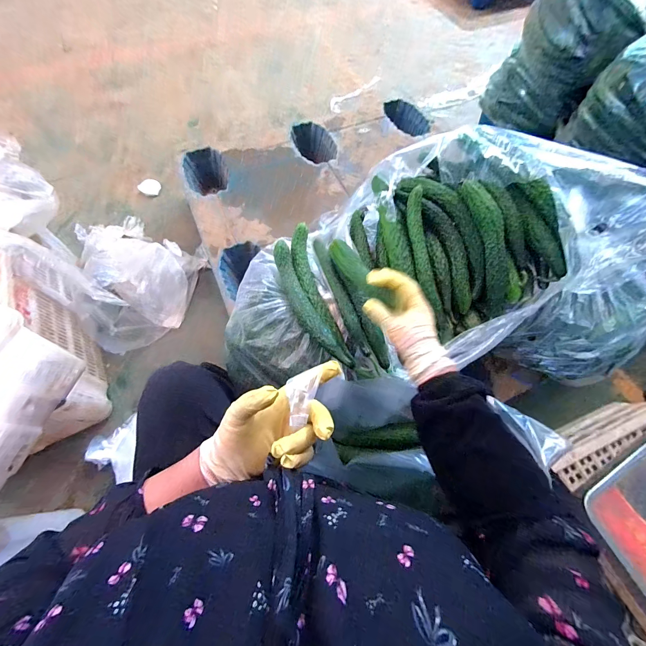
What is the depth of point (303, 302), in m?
0.512
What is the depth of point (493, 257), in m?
0.543
